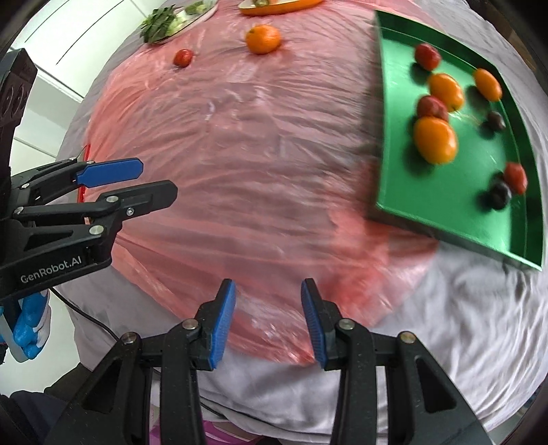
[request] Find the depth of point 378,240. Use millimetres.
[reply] About 135 millimetres from the camera.
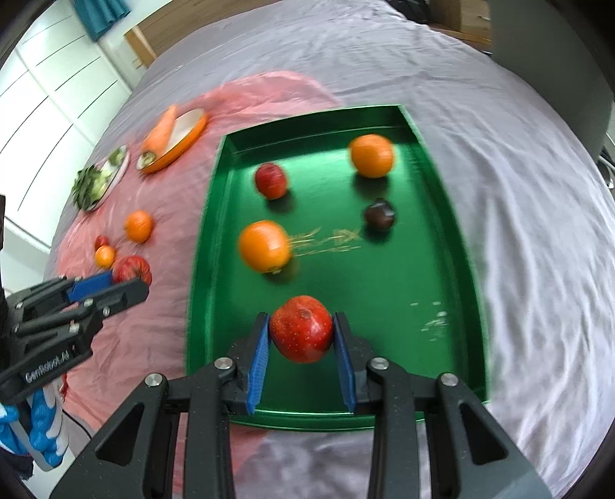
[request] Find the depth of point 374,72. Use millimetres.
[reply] About 308 millimetres from the camera.
